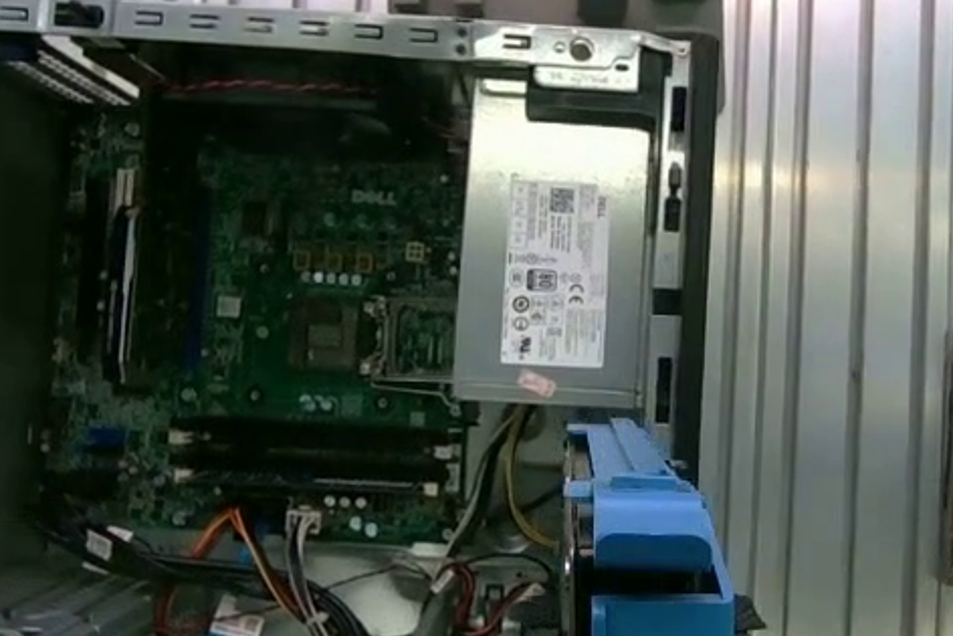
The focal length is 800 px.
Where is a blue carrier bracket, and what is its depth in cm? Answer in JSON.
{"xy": [659, 578], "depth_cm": 11.8}
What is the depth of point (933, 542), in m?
0.496
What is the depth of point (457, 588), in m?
0.423
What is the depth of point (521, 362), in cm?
33.3
